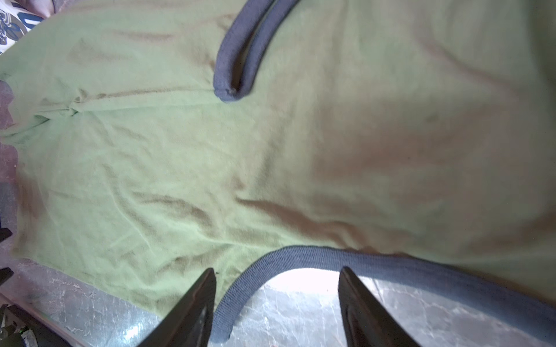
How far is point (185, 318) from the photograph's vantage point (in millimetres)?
68

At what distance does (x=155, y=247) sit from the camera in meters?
0.21

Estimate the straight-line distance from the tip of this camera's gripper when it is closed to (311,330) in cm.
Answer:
8.8

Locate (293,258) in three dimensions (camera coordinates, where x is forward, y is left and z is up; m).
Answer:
(0.152, -0.015, -0.065)

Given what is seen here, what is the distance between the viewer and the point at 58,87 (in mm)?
283

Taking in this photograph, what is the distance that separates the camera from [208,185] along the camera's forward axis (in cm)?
18.0

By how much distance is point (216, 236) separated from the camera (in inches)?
6.99

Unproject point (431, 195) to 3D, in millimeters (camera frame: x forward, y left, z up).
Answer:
(120, -96, -15)

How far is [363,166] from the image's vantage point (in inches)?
5.24

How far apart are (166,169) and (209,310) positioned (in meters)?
0.15

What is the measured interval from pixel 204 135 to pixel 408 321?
0.20 metres

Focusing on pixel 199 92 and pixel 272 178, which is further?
pixel 199 92

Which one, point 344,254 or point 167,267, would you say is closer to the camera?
point 344,254

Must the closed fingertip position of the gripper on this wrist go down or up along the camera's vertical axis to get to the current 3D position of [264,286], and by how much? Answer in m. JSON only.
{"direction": "down", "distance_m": 0.040}

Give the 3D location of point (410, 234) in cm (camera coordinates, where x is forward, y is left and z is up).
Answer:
(12.4, -8.6, -3.9)

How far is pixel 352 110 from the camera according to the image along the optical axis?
135 mm

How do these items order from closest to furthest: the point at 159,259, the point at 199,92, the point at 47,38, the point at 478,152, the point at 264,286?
the point at 478,152 < the point at 264,286 < the point at 199,92 < the point at 159,259 < the point at 47,38

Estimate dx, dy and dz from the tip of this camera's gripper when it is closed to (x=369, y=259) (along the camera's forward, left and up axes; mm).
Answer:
(37, -65, -6)

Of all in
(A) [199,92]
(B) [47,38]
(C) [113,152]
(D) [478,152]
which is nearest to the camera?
(D) [478,152]

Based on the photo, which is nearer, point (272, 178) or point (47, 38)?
point (272, 178)

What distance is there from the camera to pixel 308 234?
0.484 feet

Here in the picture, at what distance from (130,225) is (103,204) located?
0.178ft

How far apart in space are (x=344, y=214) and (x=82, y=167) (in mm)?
332

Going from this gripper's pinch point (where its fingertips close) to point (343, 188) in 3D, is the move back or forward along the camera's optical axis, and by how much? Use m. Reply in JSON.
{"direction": "forward", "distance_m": 0.044}

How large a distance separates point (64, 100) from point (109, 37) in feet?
0.40

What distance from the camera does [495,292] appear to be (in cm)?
10.8

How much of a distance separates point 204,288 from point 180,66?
0.19 metres
